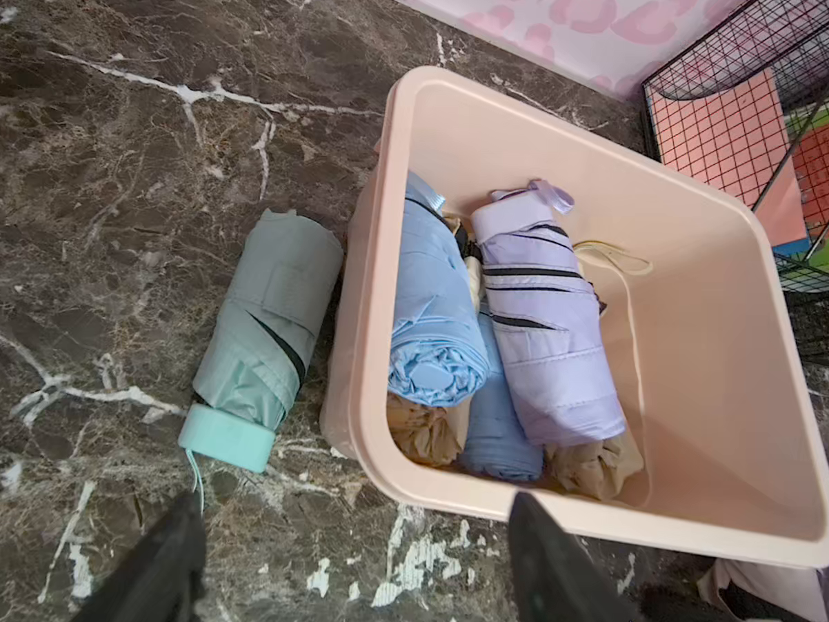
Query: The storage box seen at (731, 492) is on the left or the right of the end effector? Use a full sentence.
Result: With respect to the fingers, the storage box is located on the right.
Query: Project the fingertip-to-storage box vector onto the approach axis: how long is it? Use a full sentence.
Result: Ignoring sideways offset, the storage box is ahead of the fingertips along the approach axis by 137 mm.
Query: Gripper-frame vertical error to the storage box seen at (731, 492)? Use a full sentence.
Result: The TCP, moving up or down in the gripper frame to center on the storage box seen at (731, 492), needs to go 172 mm down.
